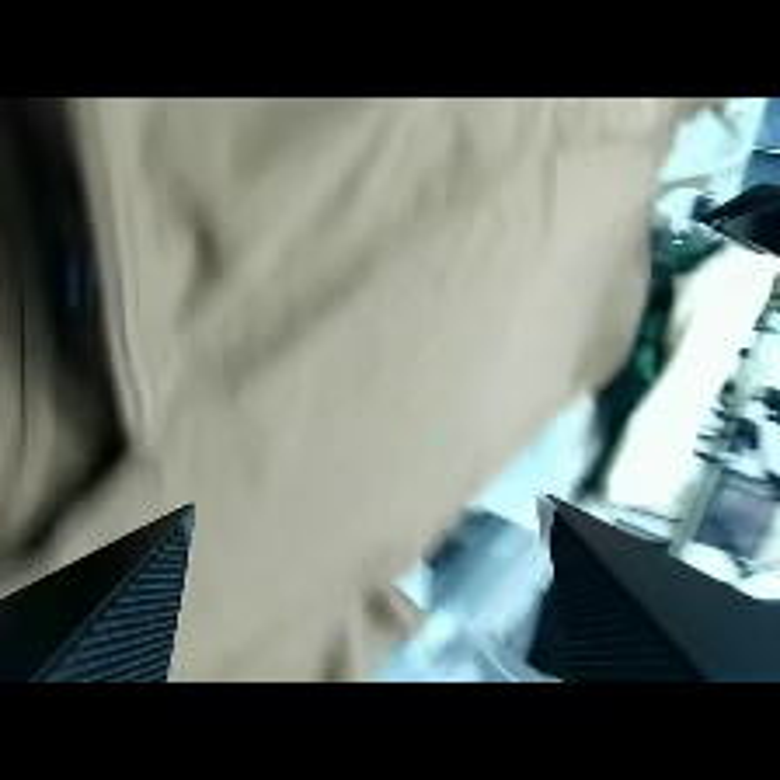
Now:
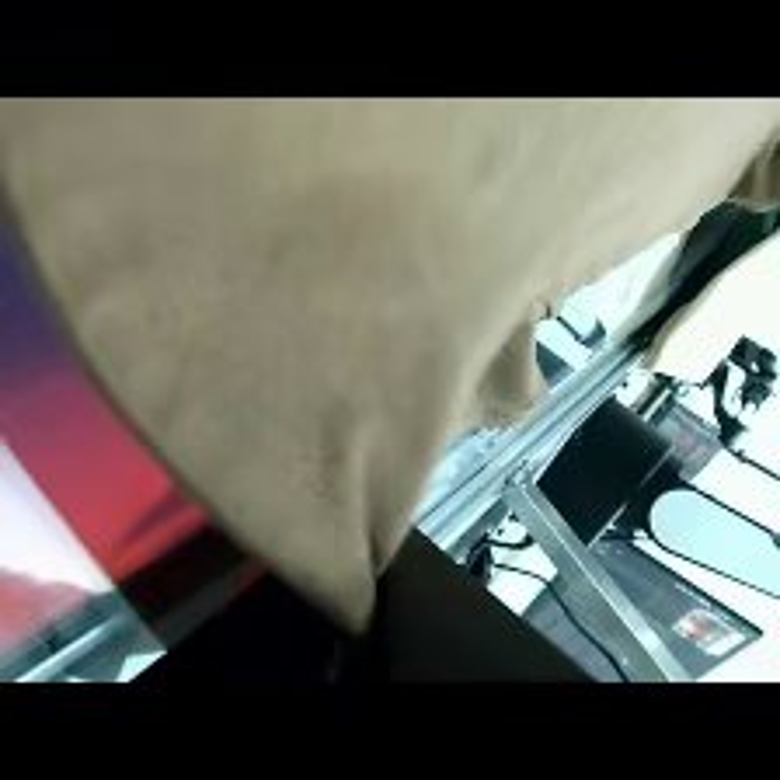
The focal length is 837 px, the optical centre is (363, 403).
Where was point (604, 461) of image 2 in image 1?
[577, 608]
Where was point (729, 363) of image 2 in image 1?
[765, 423]
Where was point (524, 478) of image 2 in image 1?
[498, 652]
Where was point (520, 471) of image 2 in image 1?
[494, 646]
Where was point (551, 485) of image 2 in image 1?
[545, 638]
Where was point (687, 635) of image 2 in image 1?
out of view
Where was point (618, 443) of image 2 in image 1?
[584, 590]
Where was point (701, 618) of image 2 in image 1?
out of view
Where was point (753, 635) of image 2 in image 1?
out of view
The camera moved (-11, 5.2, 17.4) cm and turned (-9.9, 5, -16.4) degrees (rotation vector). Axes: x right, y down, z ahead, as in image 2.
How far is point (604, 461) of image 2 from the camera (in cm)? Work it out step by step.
Same point in image 1: (577, 608)
Lens distortion: small
With the camera's turn undone = (577, 608) rotated by (9.9, -5, 16.4) degrees = (453, 498)
Parallax in x = 453 - 604 = -151 px
Pixels from centre = 453 - 363 = 90 px
Depth = (focal length * move right - pixels from centre * move ahead) / parallax = (837 * (-11) - 90 * 17.4) / (-151) = (-9207 - 1566) / (-151) = -10773 / (-151) = 71.3 cm
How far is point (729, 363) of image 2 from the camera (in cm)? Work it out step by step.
Same point in image 1: (765, 423)
Lens distortion: small
With the camera's turn undone = (765, 423) rotated by (9.9, -5, 16.4) degrees = (678, 380)
Parallax in x = 678 - 729 = -51 px
Pixels from centre = 678 - 363 = 315 px
Depth = (focal length * move right - pixels from centre * move ahead) / parallax = (837 * (-11) - 315 * 17.4) / (-51) = (-9207 - 5481) / (-51) = -14688 / (-51) = 288.0 cm
